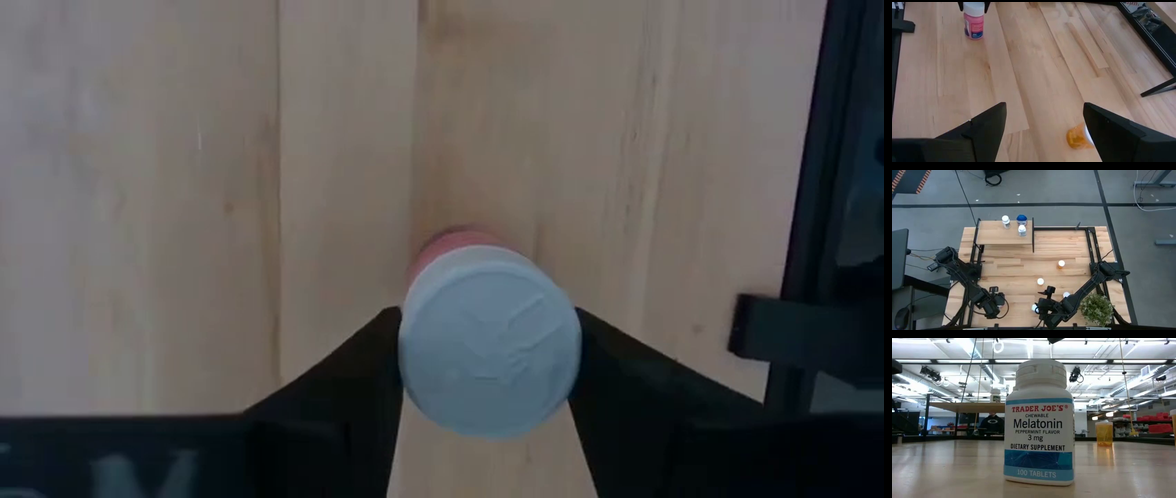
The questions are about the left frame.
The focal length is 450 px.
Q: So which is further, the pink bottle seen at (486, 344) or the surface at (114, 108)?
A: the surface at (114, 108)
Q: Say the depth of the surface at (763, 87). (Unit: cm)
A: The camera is 18 cm from the surface at (763, 87).
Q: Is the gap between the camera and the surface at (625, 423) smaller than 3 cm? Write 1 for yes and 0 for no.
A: 0
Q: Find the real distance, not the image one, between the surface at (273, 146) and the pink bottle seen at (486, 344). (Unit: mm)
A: That's roughly 117 mm.
